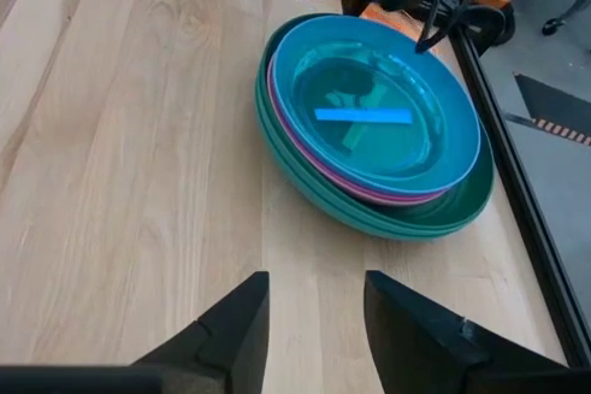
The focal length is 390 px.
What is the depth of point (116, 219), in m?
0.29
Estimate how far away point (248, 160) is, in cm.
35.3
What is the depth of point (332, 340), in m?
0.30
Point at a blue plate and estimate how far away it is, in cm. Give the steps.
Position in the image: (349, 65)
Opposite edges: (280, 43), (469, 169)
Size in the image = sqrt((469 - 280)^2 + (169 - 43)^2) = 227 px
Physical size: about 19.2 cm
Distance from the camera = focal length * physical size / size in the image = 390 * 19.2 / 227 = 33.0 cm
